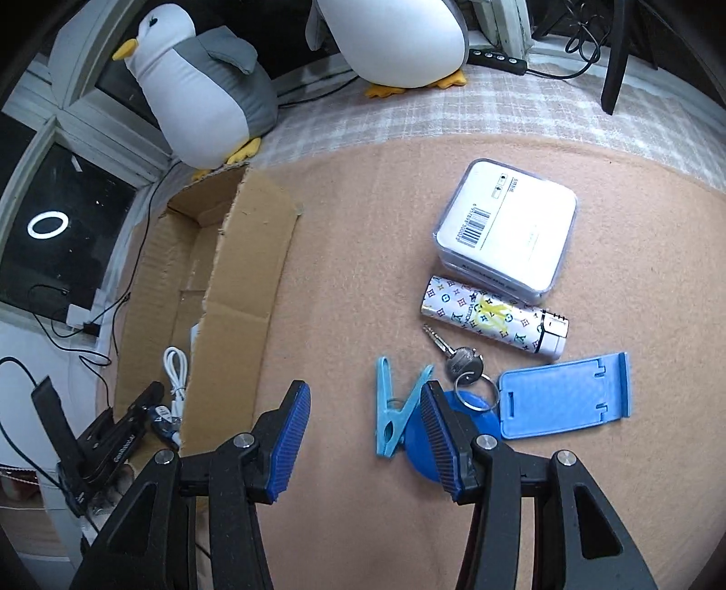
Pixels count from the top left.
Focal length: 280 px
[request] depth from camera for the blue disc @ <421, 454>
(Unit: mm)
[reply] 129 mm
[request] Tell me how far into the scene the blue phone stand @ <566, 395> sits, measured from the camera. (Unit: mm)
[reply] 112 mm
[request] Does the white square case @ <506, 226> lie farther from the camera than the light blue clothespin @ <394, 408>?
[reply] Nope
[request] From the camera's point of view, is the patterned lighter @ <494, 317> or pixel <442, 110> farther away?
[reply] Pixel <442, 110>
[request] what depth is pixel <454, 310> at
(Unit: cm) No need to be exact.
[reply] 14 cm
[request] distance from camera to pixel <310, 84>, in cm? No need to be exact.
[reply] 29 cm
